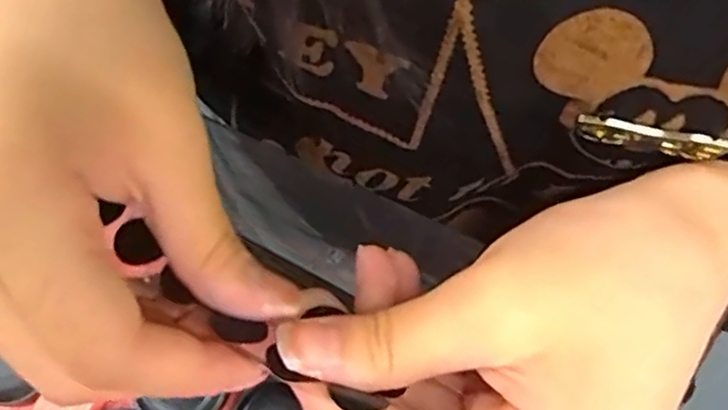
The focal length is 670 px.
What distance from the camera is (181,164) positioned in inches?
5.51

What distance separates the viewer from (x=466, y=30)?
0.160 meters

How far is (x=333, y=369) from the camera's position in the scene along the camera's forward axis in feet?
0.472

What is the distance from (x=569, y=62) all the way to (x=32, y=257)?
121 mm

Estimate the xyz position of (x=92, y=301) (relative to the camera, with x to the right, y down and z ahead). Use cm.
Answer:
(-4.9, 1.7, 11.6)

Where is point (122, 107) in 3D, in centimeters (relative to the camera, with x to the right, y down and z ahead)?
(-4.7, -1.9, 12.7)

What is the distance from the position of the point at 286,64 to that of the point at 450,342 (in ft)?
0.316

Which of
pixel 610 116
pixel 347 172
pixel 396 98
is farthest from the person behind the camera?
pixel 347 172

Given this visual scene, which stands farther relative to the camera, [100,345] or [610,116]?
[610,116]

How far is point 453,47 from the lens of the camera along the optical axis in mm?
166

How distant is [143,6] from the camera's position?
0.144 m

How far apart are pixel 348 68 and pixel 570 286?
0.087 m

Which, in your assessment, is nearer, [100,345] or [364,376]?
[100,345]

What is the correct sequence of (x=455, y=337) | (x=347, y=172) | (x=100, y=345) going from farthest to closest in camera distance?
(x=347, y=172) > (x=455, y=337) > (x=100, y=345)

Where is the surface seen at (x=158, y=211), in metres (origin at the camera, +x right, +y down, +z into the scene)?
(-0.044, 0.001, 0.140)

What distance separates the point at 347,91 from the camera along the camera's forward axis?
0.195m

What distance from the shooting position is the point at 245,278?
0.148m

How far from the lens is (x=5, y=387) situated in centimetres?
19.1

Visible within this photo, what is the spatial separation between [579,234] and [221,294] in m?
0.079

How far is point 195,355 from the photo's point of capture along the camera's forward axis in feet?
0.434

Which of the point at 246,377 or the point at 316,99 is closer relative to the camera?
the point at 246,377

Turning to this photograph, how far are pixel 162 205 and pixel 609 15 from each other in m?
0.103
